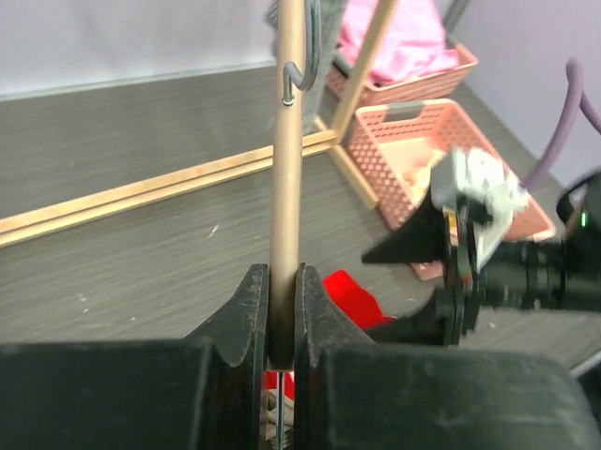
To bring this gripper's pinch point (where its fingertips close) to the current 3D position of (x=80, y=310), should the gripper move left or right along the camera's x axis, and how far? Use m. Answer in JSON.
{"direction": "left", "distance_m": 0.253}

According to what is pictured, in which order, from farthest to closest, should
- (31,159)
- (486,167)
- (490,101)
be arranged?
(490,101) → (31,159) → (486,167)

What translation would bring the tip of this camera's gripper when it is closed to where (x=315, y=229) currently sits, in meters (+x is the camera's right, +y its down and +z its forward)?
(0.030, -0.012, 0.463)

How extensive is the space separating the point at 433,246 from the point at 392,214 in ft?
0.79

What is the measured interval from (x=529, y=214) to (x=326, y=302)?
0.64m

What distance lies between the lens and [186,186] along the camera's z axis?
22.70 inches

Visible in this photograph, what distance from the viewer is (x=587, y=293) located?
11.50 inches

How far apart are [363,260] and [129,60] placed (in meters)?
0.55

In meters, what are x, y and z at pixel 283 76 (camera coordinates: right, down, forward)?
(-0.006, -0.049, 0.134)

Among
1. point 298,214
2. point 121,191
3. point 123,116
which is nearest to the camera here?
point 298,214

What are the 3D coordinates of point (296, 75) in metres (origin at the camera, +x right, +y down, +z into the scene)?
(-0.001, -0.049, 0.132)

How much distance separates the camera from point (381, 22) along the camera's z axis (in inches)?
20.31

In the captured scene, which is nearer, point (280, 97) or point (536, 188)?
point (280, 97)

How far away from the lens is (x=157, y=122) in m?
0.66

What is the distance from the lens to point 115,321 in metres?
0.47

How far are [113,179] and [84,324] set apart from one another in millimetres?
219

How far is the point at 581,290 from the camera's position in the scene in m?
0.29

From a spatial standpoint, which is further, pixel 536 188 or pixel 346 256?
pixel 536 188

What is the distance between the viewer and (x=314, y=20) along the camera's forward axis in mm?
133

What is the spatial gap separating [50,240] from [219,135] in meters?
0.30

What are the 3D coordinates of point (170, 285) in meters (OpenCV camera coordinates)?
(-0.166, 0.077, 0.511)

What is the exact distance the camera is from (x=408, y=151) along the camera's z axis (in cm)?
75.5

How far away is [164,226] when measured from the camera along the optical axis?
55.5cm

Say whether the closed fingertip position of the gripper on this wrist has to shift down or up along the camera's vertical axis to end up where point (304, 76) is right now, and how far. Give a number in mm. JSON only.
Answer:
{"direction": "up", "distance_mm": 68}

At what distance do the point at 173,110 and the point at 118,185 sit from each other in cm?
17.9

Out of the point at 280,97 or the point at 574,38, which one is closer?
the point at 280,97

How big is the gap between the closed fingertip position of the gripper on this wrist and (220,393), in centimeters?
10.7
